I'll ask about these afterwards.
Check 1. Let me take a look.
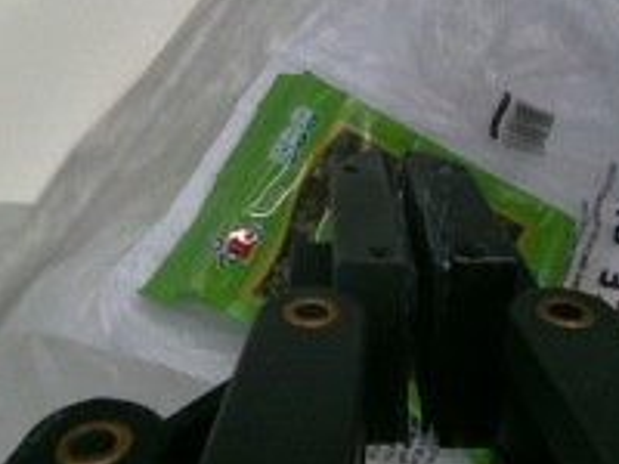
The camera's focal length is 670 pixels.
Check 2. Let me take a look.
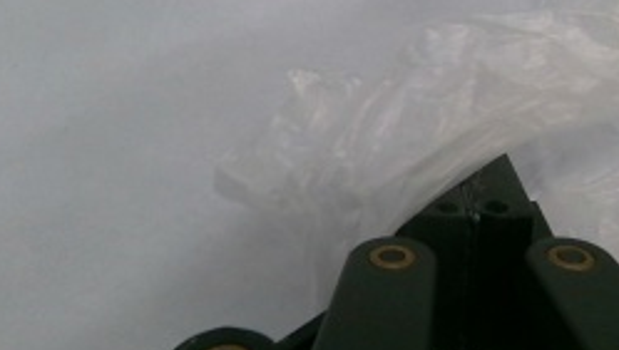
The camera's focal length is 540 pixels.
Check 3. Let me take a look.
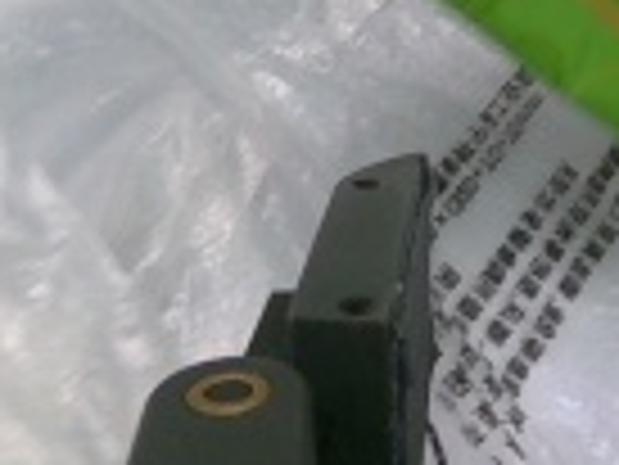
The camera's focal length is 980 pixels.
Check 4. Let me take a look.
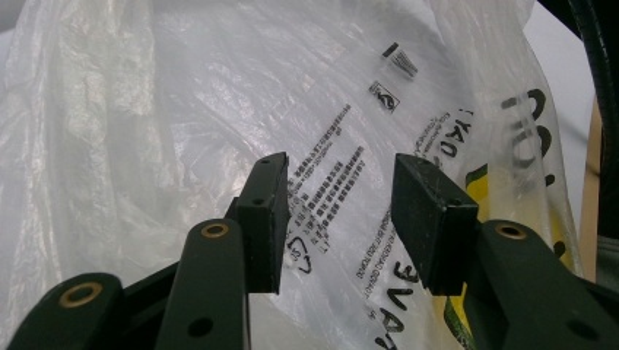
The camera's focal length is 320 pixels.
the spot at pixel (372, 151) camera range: 0.183 meters.
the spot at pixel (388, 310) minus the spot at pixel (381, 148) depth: -0.040 meters.
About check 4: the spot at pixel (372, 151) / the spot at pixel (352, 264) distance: 0.068 meters.
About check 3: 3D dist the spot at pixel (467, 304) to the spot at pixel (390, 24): 0.045 meters.
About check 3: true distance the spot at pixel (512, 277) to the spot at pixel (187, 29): 0.057 meters.
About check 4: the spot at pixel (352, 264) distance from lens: 0.150 meters.
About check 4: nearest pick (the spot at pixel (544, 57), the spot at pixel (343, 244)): The spot at pixel (343, 244).
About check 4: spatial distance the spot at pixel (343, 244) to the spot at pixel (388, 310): 0.036 meters.
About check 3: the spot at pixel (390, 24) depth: 0.150 meters.
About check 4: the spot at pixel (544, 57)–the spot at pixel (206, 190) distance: 0.365 meters.
